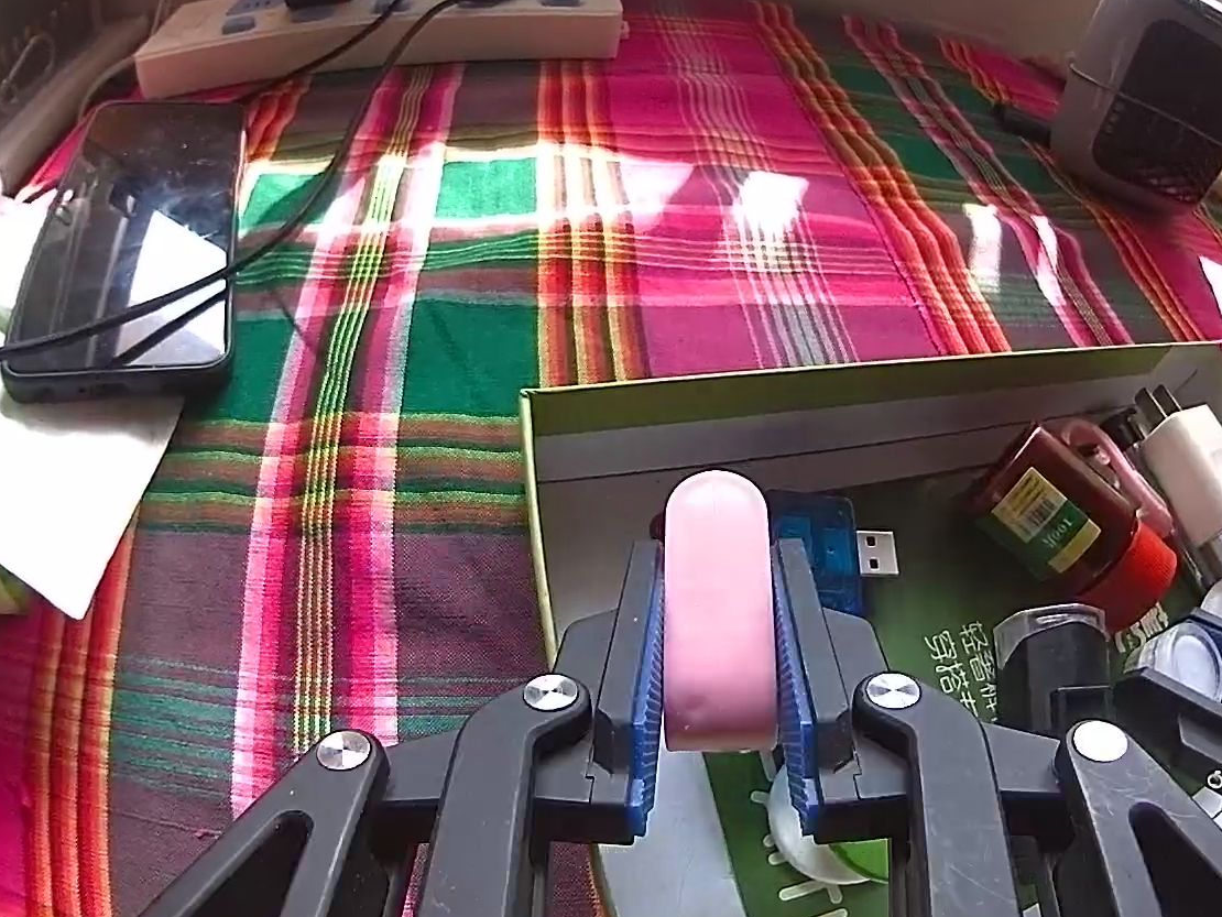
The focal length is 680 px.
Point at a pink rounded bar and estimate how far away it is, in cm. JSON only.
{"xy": [721, 688], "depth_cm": 9.6}
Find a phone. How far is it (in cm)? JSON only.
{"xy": [140, 216], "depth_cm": 16.0}
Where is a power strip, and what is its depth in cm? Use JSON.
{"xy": [250, 37], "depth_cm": 23.4}
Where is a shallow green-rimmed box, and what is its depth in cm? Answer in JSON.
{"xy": [604, 455], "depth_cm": 15.4}
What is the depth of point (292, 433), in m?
0.15
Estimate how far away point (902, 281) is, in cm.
23.6
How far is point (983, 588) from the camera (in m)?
0.16
